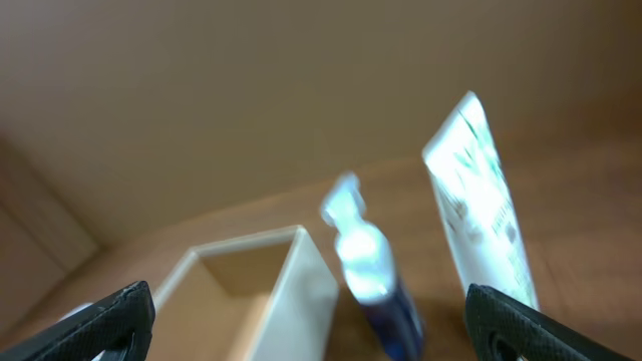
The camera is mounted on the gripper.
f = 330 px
Q1. In the wrist camera, up or down from the end effector centerline, how far is the white tube in centimeters? Digits only. Use signs: + is down.
A1. -1.0

Q2. Would the hand remain short of the white tube following a 5cm forward move along its axis? Write 1 for yes and 0 for no.
A2. 1

Q3. Sideways, where's the white tube compared to the fingertips in centimeters? Digits only. Count right as positive.
A3. +7.9

